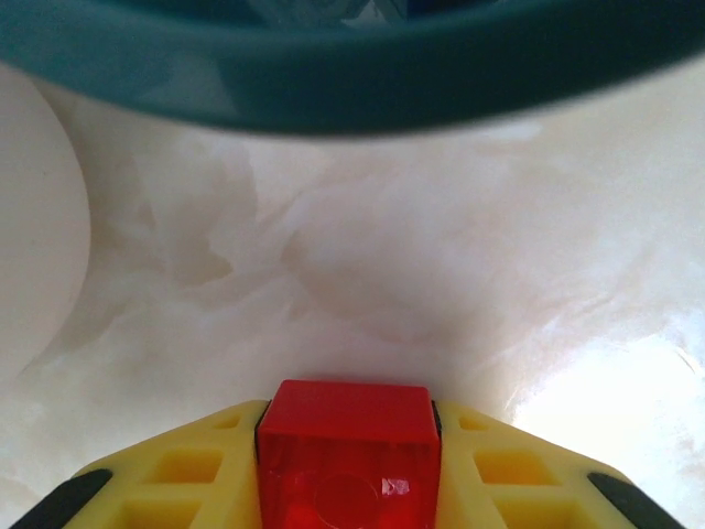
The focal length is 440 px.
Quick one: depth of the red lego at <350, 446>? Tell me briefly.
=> Its depth is about 0.07 meters.
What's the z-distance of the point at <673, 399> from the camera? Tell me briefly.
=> Looks like 0.09 meters.
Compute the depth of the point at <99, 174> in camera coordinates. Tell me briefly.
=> About 0.10 meters from the camera.
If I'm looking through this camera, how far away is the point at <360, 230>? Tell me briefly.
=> It's 0.09 meters away.
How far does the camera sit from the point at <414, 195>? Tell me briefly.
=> It's 0.09 meters away.
